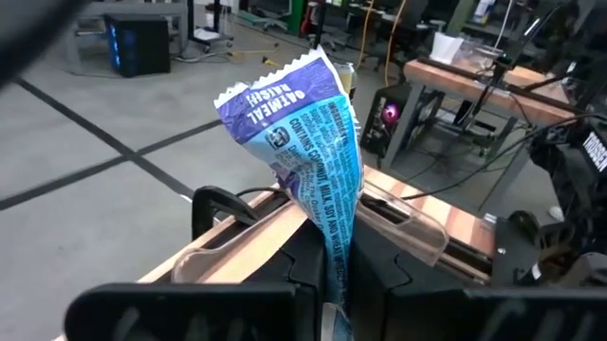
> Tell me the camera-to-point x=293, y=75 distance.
0.08 meters
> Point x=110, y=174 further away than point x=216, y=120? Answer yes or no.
no
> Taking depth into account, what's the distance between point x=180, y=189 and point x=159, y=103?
1.17 meters
